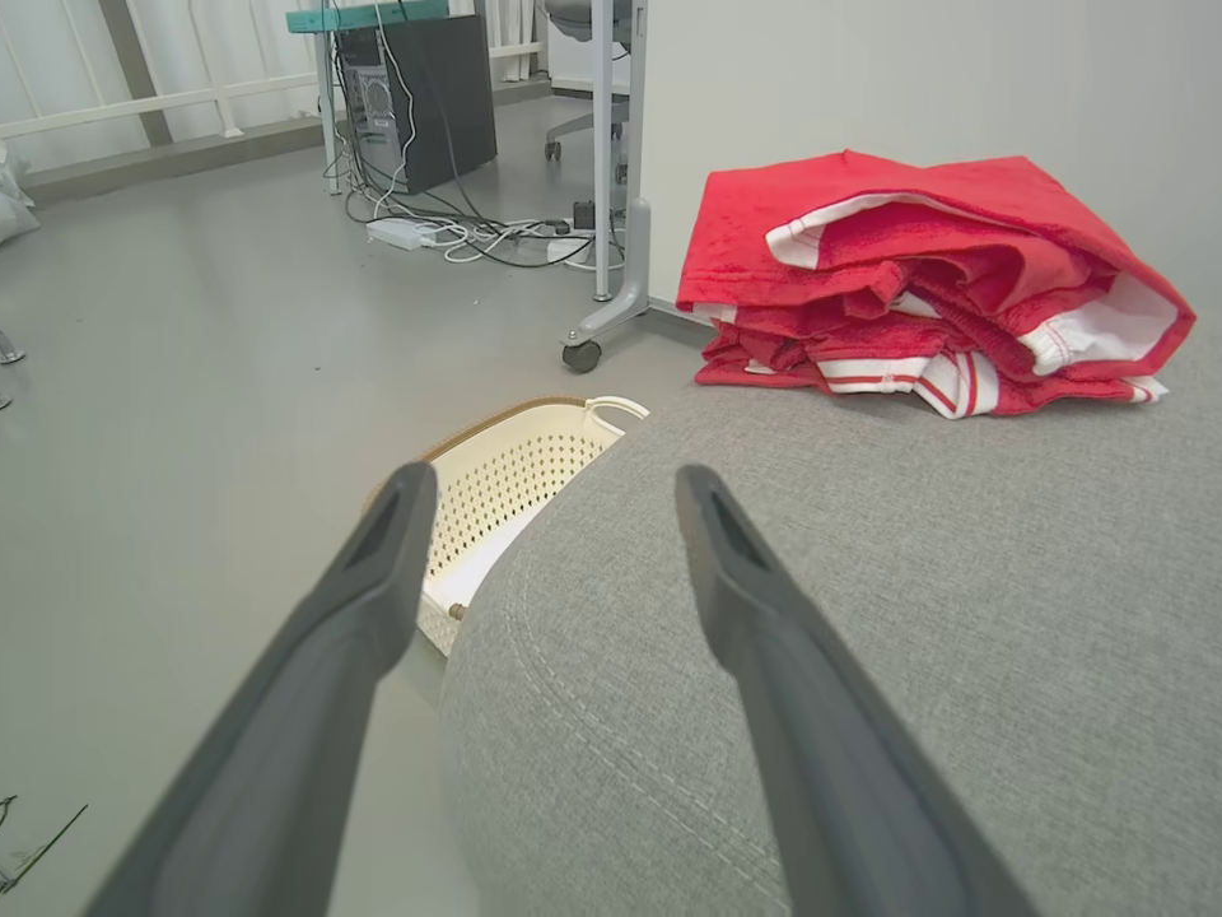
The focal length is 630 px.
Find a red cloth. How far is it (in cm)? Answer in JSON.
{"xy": [934, 282], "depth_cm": 28.8}
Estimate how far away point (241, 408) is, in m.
1.057
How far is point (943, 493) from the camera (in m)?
0.263
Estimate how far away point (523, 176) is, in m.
2.005
